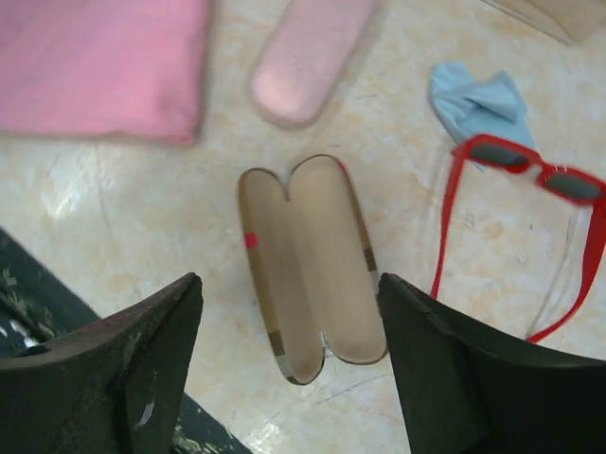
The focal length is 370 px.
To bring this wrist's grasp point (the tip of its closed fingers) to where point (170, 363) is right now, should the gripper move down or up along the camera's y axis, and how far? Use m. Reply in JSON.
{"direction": "down", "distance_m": 0.020}

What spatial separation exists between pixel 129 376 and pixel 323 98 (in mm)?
263

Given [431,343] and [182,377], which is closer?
[431,343]

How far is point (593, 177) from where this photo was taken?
307mm

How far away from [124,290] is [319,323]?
6.13 inches

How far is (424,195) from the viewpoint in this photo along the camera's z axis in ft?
1.080

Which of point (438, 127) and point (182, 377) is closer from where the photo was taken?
point (182, 377)

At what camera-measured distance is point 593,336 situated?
338 mm

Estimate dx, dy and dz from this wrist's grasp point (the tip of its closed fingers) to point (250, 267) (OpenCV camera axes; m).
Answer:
(-0.032, 0.005, 0.102)

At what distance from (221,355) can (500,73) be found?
0.361 metres

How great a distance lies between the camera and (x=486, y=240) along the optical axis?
0.333 meters

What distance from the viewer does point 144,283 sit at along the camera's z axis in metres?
0.289

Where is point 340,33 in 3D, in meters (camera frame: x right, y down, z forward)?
(0.030, -0.159, 0.297)

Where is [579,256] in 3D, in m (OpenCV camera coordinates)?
(0.261, 0.025, 0.345)

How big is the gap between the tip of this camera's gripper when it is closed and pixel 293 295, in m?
0.142

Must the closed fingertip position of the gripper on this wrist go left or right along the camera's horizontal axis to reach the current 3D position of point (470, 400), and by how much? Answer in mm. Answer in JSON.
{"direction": "right", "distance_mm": 38}

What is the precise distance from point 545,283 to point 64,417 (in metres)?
0.381

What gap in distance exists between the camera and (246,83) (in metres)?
0.317

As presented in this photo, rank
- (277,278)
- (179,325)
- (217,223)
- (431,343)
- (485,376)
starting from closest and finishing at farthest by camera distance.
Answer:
1. (485,376)
2. (431,343)
3. (179,325)
4. (277,278)
5. (217,223)

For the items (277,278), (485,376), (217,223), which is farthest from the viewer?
(217,223)

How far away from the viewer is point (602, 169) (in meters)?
0.358

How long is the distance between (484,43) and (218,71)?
10.03 inches

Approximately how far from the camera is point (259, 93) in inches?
11.38

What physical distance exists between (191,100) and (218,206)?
3.40 inches

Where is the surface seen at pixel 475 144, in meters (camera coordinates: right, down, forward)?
(0.143, -0.071, 0.304)

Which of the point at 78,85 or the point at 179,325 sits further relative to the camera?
the point at 78,85

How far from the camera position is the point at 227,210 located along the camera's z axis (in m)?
0.304
